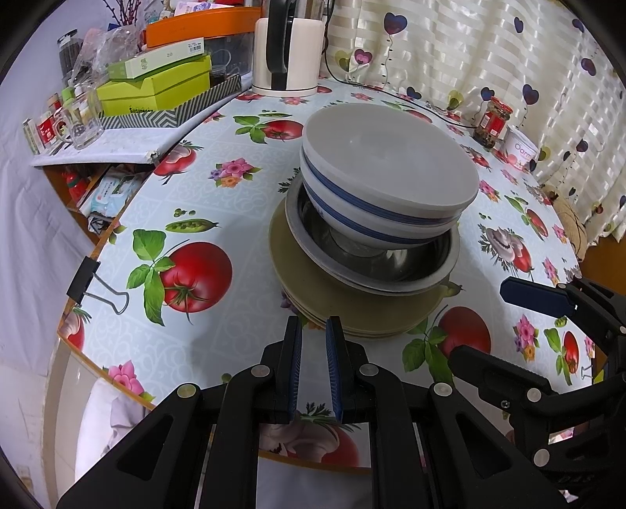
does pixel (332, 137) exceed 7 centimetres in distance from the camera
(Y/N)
Y.
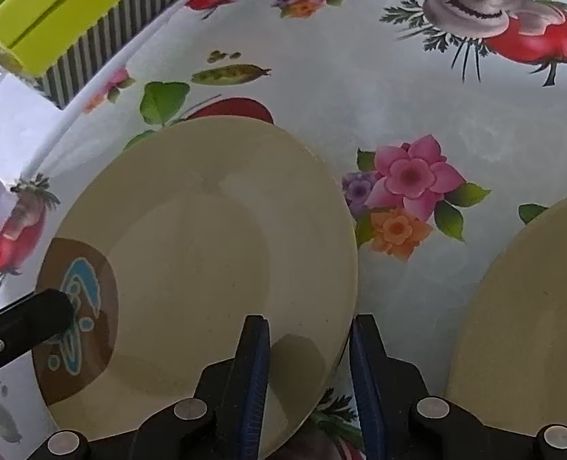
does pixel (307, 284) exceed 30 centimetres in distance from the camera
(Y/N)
N.
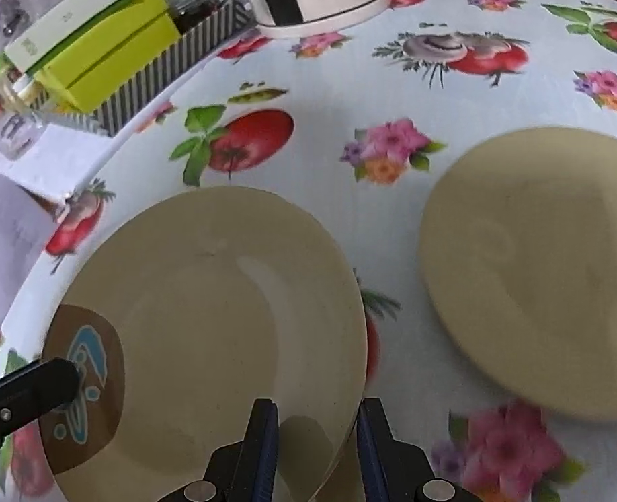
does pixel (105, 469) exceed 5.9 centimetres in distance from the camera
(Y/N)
Y.
